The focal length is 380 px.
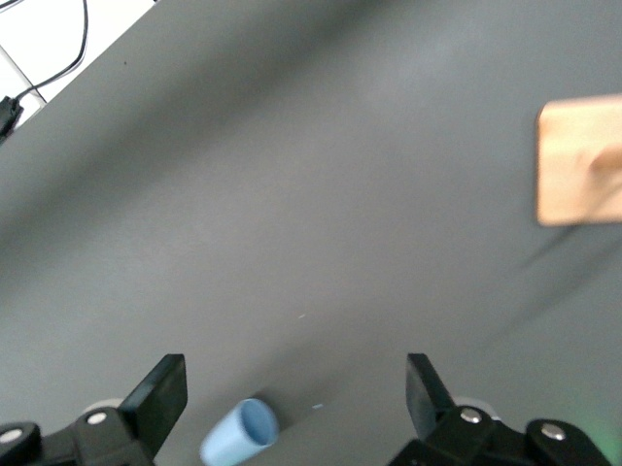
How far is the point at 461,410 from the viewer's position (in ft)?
0.36

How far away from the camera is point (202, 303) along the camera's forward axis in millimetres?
610

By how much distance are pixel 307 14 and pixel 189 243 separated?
379 mm

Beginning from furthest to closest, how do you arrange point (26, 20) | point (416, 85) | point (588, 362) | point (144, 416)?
point (26, 20)
point (588, 362)
point (416, 85)
point (144, 416)

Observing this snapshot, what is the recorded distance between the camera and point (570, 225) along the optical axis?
53.4 cm

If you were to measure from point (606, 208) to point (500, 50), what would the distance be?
0.866ft

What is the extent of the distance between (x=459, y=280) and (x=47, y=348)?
0.70 meters

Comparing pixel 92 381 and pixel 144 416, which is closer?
pixel 144 416

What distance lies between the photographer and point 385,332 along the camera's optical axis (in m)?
0.59

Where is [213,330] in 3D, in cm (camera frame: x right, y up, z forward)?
(-16.5, -15.8, 61.7)

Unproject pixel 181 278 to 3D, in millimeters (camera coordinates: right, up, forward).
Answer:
(-213, -71, 605)

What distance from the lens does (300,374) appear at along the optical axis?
0.62m

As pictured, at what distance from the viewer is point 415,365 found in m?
0.14

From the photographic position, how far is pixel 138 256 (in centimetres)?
60.5

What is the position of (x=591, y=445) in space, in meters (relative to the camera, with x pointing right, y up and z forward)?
(0.069, -0.052, 0.092)

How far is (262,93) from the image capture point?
1.779ft

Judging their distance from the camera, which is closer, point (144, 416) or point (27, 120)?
point (144, 416)

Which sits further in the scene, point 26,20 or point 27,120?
point 26,20

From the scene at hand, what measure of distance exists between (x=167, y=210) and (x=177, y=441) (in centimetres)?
41.3

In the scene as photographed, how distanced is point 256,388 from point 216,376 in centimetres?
7.1

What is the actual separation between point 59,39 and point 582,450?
0.81m

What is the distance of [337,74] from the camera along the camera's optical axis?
52.8 centimetres

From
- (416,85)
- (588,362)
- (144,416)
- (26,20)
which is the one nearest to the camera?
(144,416)
